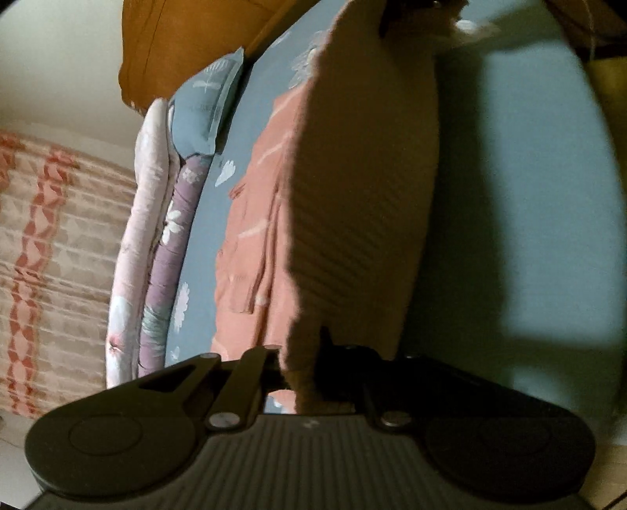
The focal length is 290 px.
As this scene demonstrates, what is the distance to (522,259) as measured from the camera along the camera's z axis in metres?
0.149

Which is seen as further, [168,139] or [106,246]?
[106,246]

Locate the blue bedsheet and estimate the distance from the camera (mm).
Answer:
(521, 195), 155 mm

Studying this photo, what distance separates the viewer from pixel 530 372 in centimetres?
12.8

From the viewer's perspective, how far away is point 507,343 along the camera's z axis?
146 millimetres

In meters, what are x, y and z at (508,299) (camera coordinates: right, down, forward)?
(0.124, 0.023, 0.152)

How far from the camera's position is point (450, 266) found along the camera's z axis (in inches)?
7.55

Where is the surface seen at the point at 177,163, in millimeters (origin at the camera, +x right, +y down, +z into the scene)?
(-473, -357, 929)

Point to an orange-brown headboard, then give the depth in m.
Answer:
(176,42), 0.827 m

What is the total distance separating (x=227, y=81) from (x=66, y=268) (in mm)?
2000

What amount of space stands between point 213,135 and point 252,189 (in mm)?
481

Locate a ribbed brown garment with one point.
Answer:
(364, 188)

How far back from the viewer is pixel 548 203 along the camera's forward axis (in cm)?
13.8

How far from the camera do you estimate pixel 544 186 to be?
0.464 feet

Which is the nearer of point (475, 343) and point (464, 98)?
point (475, 343)

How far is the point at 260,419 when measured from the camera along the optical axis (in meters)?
0.061

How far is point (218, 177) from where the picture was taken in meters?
0.767

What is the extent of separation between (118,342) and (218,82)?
93.5 cm

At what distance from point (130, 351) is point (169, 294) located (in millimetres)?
247

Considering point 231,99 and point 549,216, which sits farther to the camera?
point 231,99
